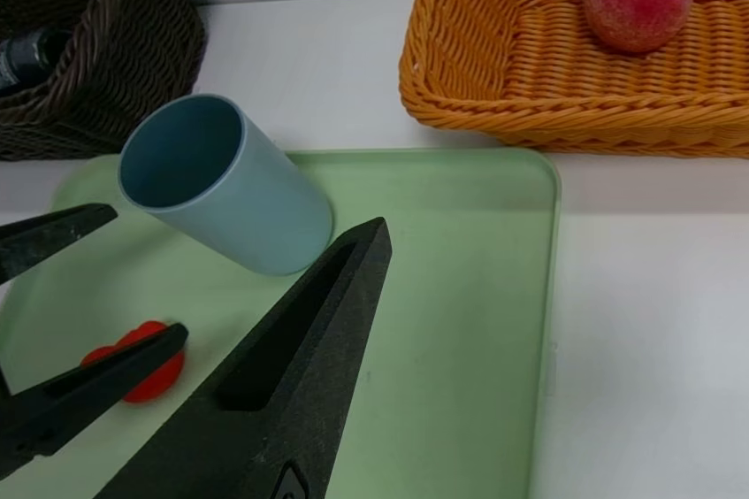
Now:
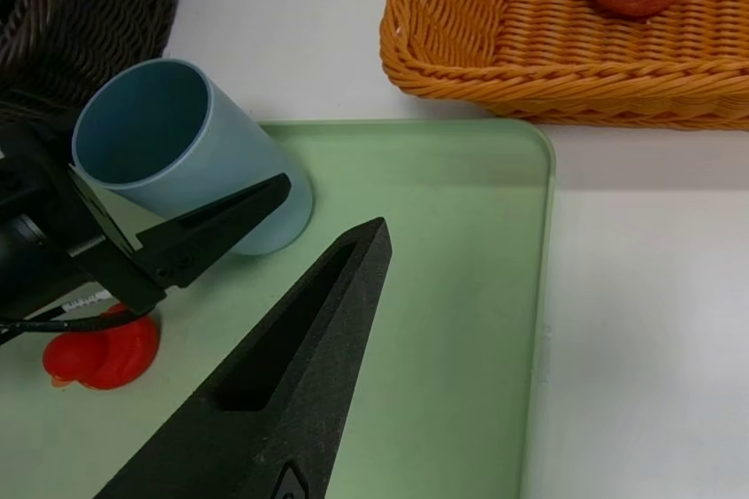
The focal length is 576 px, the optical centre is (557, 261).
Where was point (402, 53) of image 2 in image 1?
[419, 87]
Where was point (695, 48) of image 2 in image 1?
[692, 81]
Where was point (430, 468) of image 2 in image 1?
[441, 478]
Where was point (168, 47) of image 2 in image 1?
[198, 81]
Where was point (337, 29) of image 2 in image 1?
[356, 65]
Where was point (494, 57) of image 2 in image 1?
[504, 90]
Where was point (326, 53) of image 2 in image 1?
[346, 87]
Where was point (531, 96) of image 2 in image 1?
[539, 127]
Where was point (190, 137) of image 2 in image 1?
[225, 165]
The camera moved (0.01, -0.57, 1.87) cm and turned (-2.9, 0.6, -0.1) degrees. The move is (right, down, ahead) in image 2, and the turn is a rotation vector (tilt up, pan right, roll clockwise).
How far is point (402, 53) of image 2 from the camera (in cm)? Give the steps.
Match in image 1: (419, 87)
Lens distortion: small
Without the rotation = (419, 87) rotated by (2.9, -0.6, 0.1) degrees = (411, 54)
Shift in x = 411 − 402 = 9 px, too small to triangulate
Estimated depth ≈ 29.3 cm
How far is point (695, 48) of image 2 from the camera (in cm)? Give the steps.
Match in image 1: (692, 81)
Lens distortion: small
Without the rotation = (692, 81) rotated by (2.9, -0.6, 0.1) degrees = (688, 49)
Shift in x = 688 − 695 = -7 px, too small to triangulate
Estimated depth ≈ 36.1 cm
